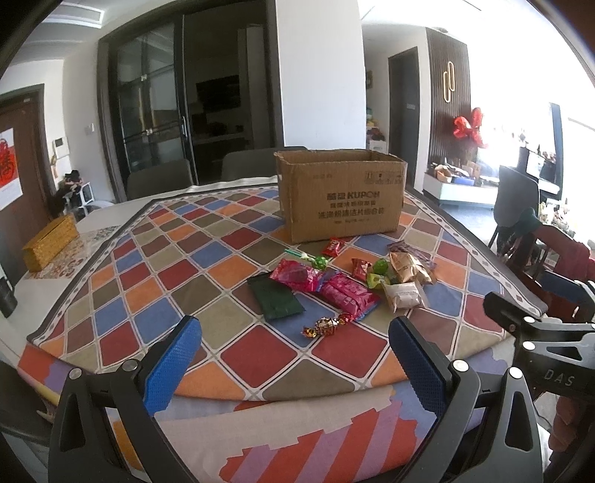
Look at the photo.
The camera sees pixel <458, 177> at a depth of 1932 mm.
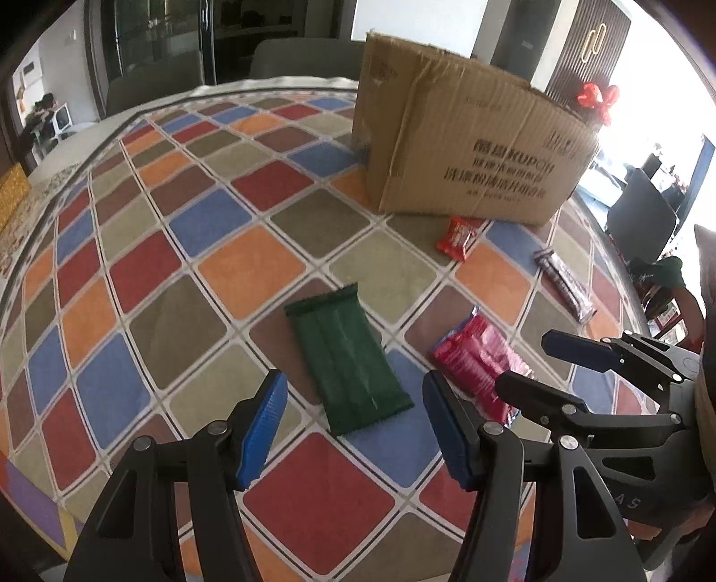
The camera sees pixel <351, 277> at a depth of 205 mm.
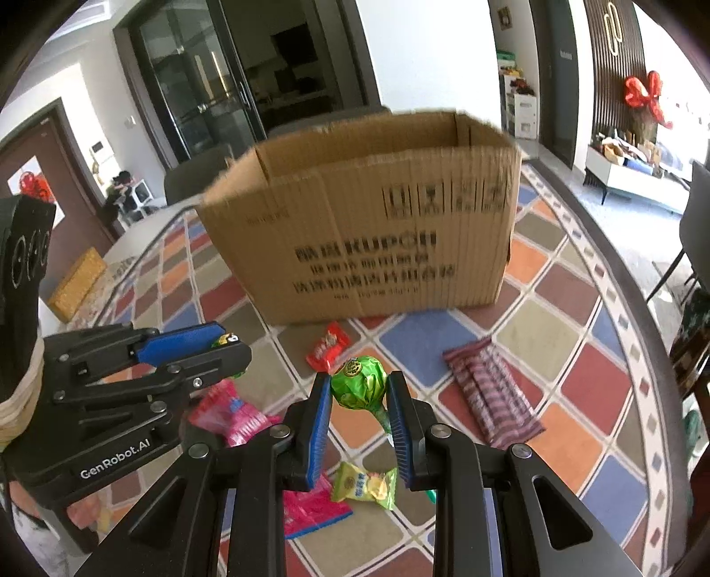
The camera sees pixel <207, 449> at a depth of 62 mm.
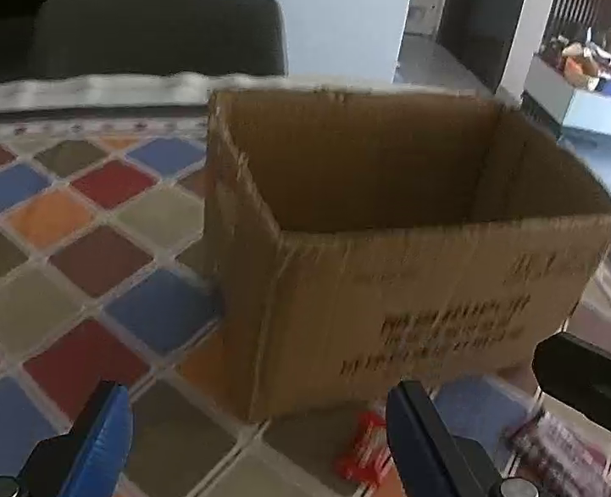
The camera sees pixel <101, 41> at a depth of 654 mm.
